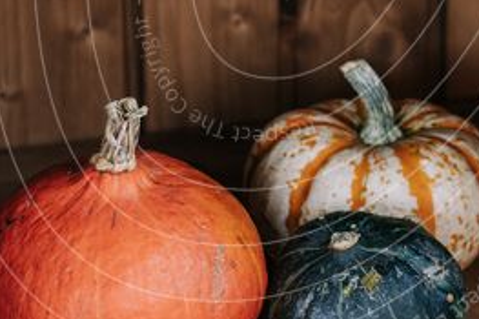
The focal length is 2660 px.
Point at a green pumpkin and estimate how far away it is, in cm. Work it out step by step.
Pixel: (365, 303)
Edges: (272, 298), (465, 310)
Size in the image = sqrt((465 - 272)^2 + (310 - 298)^2) = 193 px
True size ≈ 10.7 cm
Depth = focal length * true size / size in the image = 2660 * 10.7 / 193 = 147.5 cm
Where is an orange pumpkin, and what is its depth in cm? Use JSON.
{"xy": [121, 270], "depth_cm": 143.2}
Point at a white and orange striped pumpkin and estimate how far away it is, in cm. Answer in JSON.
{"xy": [379, 166], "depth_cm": 156.7}
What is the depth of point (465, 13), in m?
1.782
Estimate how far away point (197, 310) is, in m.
1.449
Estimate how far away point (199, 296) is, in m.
1.448
